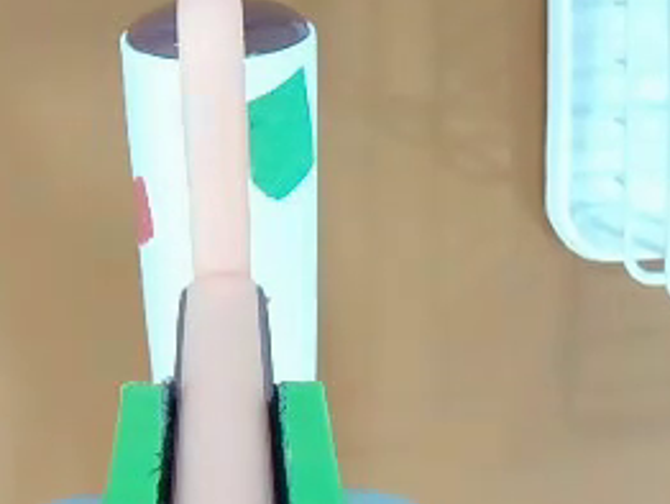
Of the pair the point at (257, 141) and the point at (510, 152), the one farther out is the point at (510, 152).
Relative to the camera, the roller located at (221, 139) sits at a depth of 15 centimeters.
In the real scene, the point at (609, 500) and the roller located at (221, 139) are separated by 40 centimeters, point to point.
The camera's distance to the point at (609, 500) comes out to 48 centimeters.
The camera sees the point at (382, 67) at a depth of 40 centimeters.
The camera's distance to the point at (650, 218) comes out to 44 centimeters.
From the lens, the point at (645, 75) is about 42 centimeters away.
